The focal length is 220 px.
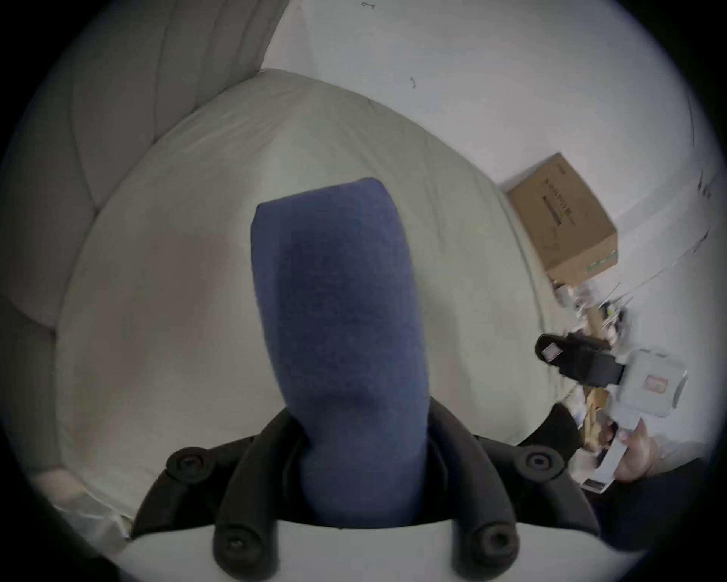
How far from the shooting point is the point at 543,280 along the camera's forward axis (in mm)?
734

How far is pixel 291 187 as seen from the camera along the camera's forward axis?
266mm

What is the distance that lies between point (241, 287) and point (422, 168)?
0.531m

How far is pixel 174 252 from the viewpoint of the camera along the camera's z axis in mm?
163

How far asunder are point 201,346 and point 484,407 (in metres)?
0.379

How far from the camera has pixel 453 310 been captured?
320 millimetres

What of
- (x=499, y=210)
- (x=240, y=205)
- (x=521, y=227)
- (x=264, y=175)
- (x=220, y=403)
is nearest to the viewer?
(x=220, y=403)

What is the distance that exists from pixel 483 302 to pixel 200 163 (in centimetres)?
53.2

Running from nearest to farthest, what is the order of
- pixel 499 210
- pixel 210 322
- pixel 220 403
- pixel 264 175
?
pixel 220 403 < pixel 210 322 < pixel 264 175 < pixel 499 210

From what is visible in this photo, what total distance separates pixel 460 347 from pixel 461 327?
0.113ft

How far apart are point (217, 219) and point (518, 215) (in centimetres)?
141.5

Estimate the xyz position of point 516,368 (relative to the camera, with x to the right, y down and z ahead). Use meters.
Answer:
(0.319, 0.159, 0.360)

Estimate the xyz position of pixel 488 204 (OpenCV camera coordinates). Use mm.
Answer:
(477, -334, 691)

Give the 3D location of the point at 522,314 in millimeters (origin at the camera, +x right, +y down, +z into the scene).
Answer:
(417, 59, 465)

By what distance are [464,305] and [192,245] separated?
39.3 cm

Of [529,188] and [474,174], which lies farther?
[529,188]

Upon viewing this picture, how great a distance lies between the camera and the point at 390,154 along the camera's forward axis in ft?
1.482

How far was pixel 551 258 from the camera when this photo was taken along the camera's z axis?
2.780ft

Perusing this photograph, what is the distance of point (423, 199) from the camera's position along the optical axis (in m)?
0.422

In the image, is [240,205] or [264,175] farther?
[264,175]

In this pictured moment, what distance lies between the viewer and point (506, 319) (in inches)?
15.90

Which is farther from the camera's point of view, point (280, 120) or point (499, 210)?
point (499, 210)

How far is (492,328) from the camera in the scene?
14.19 inches
